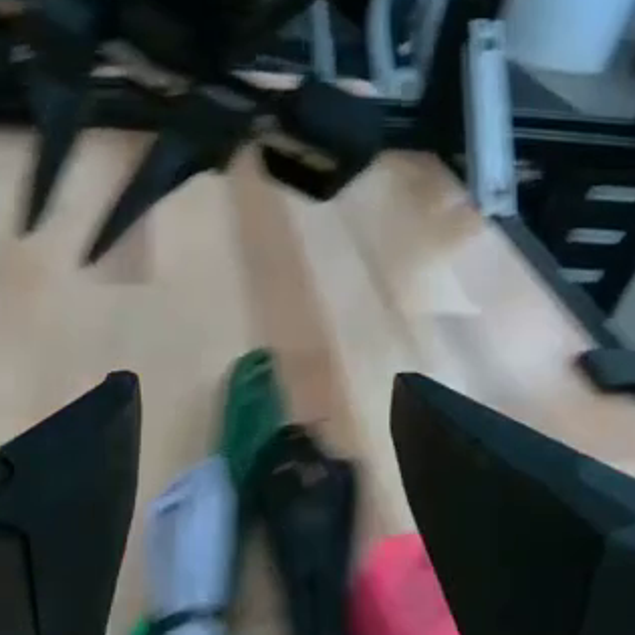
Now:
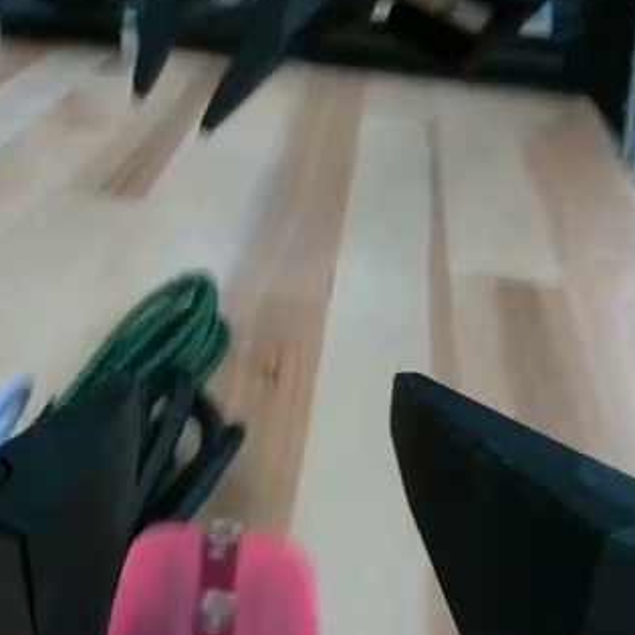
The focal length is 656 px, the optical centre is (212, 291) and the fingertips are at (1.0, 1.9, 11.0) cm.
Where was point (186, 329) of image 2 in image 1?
[267, 392]
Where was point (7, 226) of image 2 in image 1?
[51, 319]
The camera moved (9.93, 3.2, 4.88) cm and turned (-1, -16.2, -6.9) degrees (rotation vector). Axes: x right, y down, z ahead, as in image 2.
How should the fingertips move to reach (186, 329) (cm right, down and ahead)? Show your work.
Match in image 1: (267, 392)
Lens distortion: small
With the camera's turn undone = (267, 392) rotated by (1, 16.2, 6.9) degrees = (450, 404)
Disparity in x = 450 - 186 = 264 px
Pixels from centre = 450 - 212 = 238 px
Depth = (focal length * move right - pixels from centre * move ahead) / disparity = (656 * 9.93 - 238 * 4.88) / 264 = (6514.08 - 1161.44) / 264 = 5352.64 / 264 = 20.3 cm
Right of the camera = (x - centre x) * depth / focal length = (186 - 212) * 20.3 / 656 = -0.8 cm
Down from the camera = (y - centre y) * depth / focal length = (329 - 291) * 20.3 / 656 = 1.2 cm
From the fingertips = (right, down, depth) - fingertips = (-0.8, 1.2, 20.3) - (1.0, 1.9, 11.0) = (-1.8, -0.7, 9.3) cm
If I closed now, would that point be between the fingertips? no
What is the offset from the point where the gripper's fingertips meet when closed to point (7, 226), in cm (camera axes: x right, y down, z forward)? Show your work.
Match in image 1: (51, 319)
Lens distortion: small
With the camera's turn undone = (51, 319) rotated by (1, 16.2, 6.9) degrees = (238, 299)
Disparity in x = 238 - 7 = 231 px
Pixels from centre = 238 - 212 = 26 px
Depth = (focal length * move right - pixels from centre * move ahead) / disparity = (656 * 9.93 - 26 * 4.88) / 231 = (6514.08 - 126.88) / 231 = 6387.2 / 231 = 27.7 cm
Right of the camera = (x - centre x) * depth / focal length = (7 - 212) * 27.7 / 656 = -8.7 cm
Down from the camera = (y - centre y) * depth / focal length = (226 - 291) * 27.7 / 656 = -2.7 cm
From the fingertips = (right, down, depth) - fingertips = (-8.7, -2.7, 27.7) - (1.0, 1.9, 11.0) = (-9.7, -4.6, 16.7) cm
If I closed now, would that point be between the fingertips? no
